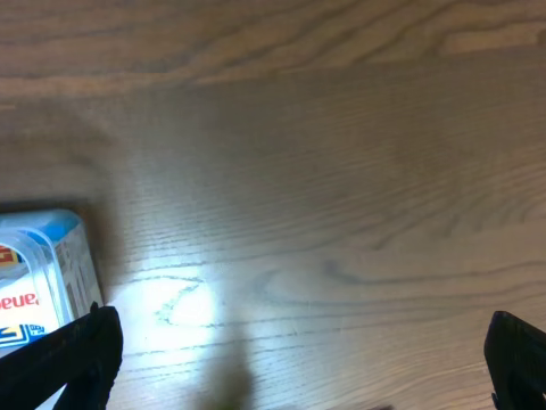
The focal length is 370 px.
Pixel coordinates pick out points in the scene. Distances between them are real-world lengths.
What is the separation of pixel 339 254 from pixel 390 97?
157 millimetres

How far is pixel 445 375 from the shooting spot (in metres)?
0.414

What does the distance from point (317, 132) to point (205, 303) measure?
0.197 meters

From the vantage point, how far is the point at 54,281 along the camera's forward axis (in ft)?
0.930

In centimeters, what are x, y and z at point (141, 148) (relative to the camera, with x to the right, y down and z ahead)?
(-11.2, -4.8, 32.6)

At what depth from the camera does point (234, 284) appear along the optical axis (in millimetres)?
365

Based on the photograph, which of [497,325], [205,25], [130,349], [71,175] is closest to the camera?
[497,325]

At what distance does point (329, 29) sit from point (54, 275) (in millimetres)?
292

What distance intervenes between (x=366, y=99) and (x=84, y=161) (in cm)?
25.1

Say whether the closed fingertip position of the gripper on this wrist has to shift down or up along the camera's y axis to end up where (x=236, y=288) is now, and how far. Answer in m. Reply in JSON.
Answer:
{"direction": "down", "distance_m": 0.047}

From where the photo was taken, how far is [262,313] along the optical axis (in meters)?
0.375

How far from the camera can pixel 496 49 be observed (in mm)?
324

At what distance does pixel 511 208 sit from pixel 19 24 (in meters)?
0.471

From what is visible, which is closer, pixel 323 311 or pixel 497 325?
pixel 497 325

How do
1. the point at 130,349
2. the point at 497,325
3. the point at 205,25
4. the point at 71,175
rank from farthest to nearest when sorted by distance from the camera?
the point at 130,349 → the point at 71,175 → the point at 205,25 → the point at 497,325

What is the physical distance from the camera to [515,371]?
0.258 feet

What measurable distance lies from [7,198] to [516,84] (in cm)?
47.2

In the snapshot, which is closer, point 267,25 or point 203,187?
point 267,25

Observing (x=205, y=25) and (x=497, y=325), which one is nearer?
(x=497, y=325)

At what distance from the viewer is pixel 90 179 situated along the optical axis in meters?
0.330

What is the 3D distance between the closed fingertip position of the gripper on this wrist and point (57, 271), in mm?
252

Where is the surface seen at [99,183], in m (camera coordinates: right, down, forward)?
(-0.149, -0.018, 0.332)

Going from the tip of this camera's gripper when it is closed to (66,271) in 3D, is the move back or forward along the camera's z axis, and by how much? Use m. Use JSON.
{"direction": "forward", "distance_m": 0.199}

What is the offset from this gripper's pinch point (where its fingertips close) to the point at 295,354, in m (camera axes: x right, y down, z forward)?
(0.017, 0.124, 0.296)

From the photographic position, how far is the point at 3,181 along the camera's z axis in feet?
1.069

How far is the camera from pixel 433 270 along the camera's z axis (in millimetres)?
378

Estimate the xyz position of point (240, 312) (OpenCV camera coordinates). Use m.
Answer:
(-0.031, 0.107, 0.373)
